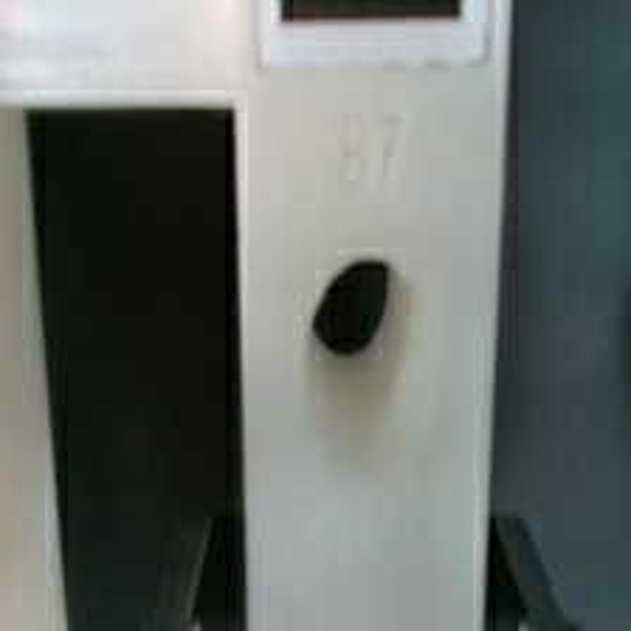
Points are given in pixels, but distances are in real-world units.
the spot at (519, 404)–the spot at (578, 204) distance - 0.028 m
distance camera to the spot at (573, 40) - 0.091 m
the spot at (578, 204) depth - 0.097 m
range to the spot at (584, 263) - 0.099 m
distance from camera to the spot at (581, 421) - 0.104 m
